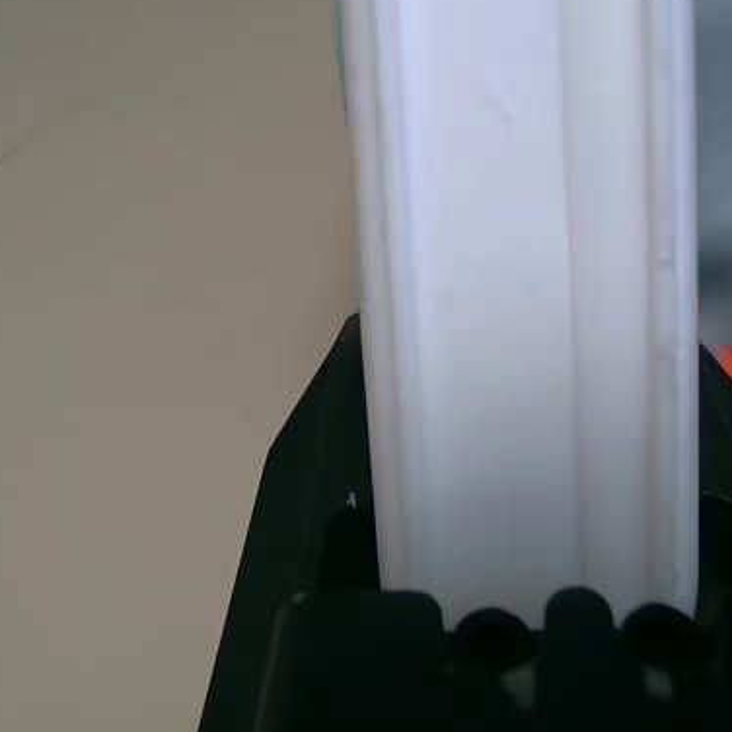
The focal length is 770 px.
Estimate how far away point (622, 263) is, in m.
0.064
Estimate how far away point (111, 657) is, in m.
0.270
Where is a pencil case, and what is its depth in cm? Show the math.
Position in the image: (524, 205)
Edge pixels: (358, 221), (693, 210)
Size in pixels = √((693 − 358)² + (221 − 210)²) = 335 px
Physical size ≈ 2.8 cm
Distance = focal length × physical size / size in pixels = 770 × 2.8 / 335 = 6.4 cm
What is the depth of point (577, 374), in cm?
6.5
